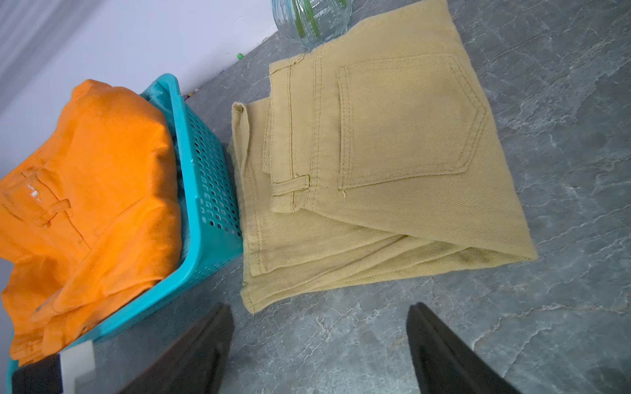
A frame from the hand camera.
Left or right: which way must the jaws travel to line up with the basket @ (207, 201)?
left
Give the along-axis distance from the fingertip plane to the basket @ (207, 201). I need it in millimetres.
130 mm
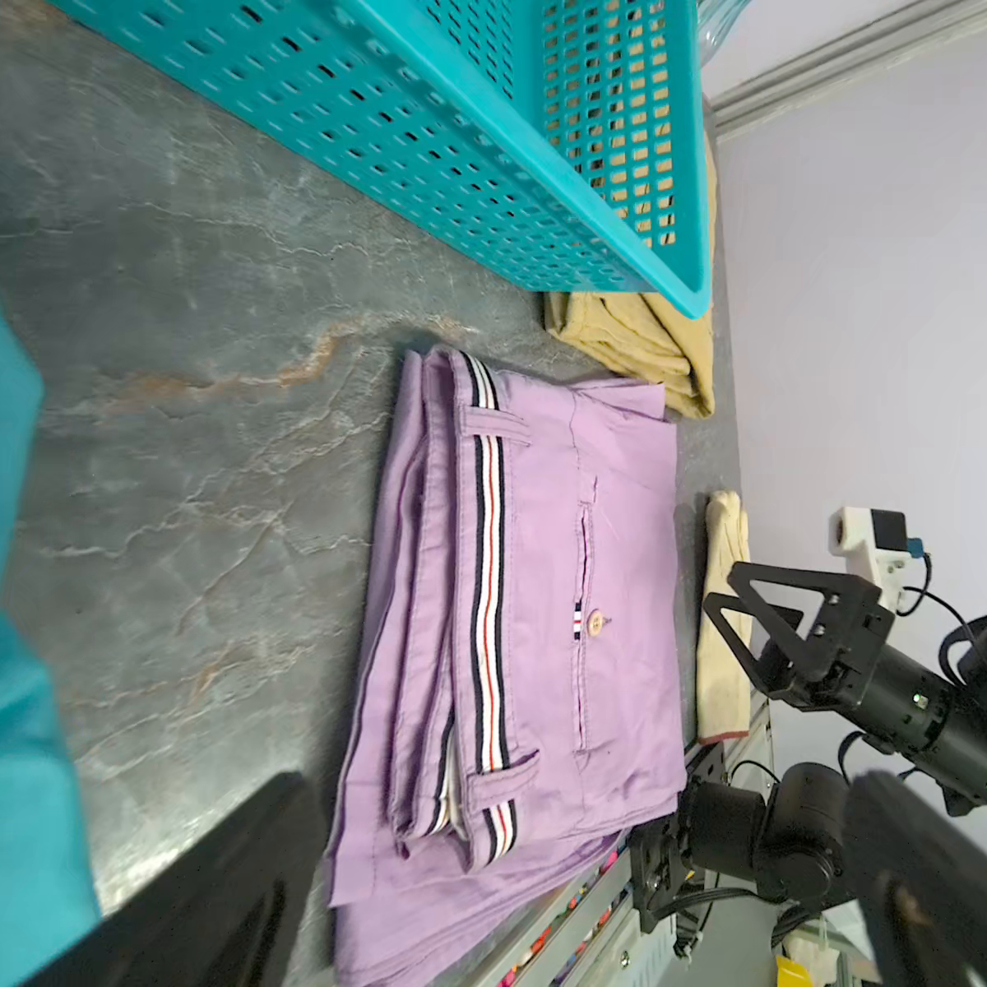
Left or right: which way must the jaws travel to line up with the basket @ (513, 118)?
left
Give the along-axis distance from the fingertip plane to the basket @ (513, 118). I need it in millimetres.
137 mm
